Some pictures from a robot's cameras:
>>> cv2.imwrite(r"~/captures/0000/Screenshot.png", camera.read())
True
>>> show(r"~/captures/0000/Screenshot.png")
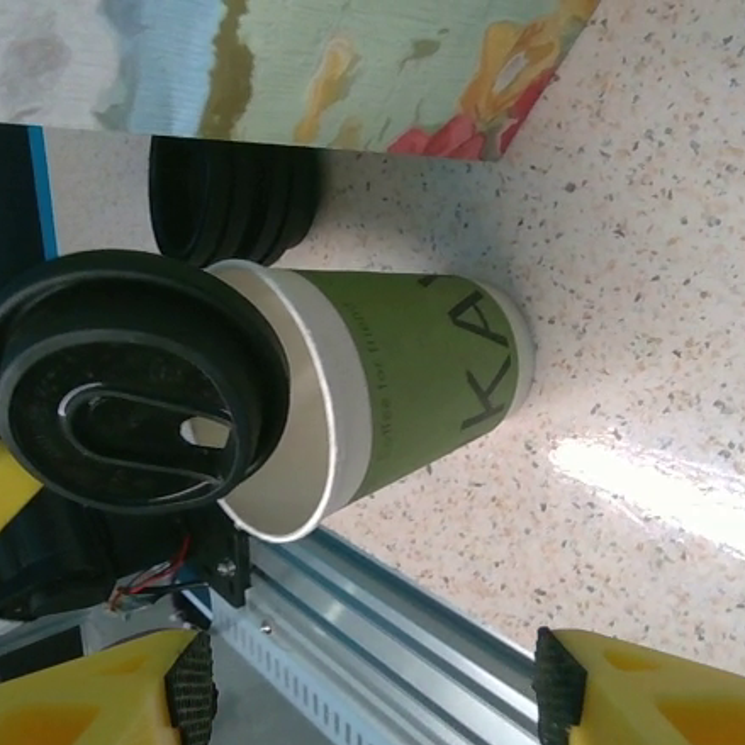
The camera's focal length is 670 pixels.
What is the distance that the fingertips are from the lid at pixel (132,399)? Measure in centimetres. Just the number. 9.9
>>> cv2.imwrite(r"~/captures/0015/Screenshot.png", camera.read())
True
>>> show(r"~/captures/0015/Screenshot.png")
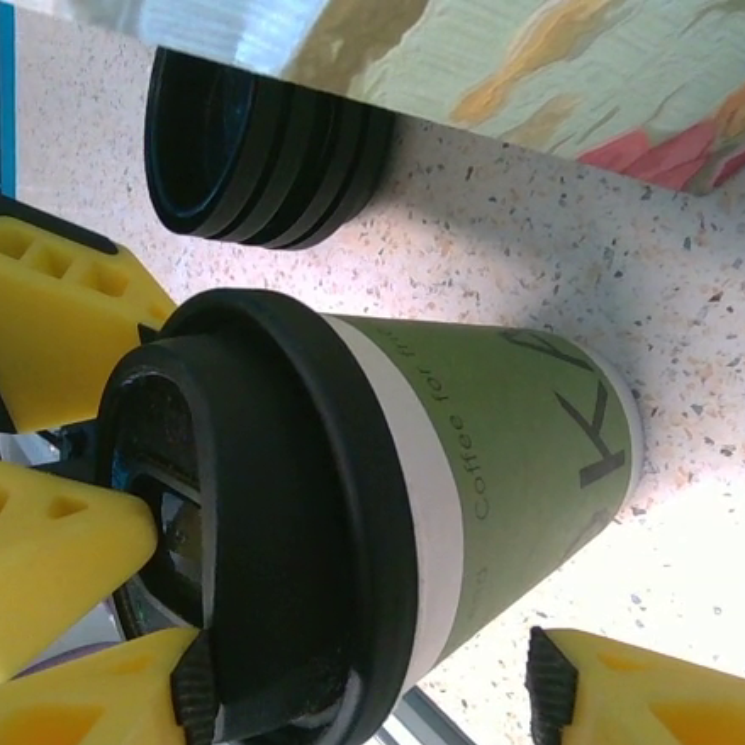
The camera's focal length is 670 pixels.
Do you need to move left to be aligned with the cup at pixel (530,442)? No
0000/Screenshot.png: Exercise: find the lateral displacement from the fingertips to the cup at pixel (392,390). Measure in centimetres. right 0.7
